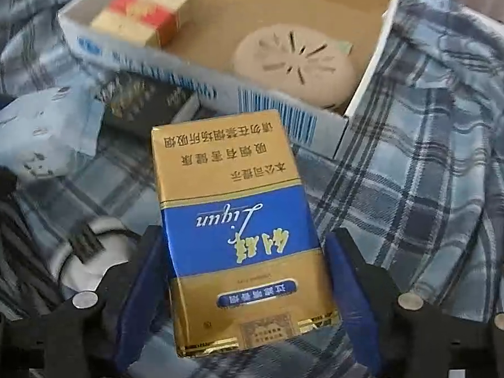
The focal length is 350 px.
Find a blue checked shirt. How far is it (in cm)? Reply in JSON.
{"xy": [455, 181], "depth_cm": 19.0}
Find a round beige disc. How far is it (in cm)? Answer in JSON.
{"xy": [293, 60], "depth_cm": 22.2}
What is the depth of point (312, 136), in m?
0.20
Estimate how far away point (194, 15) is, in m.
0.30
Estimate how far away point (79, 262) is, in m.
0.14
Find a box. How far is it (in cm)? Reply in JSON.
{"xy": [249, 283], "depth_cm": 10.4}
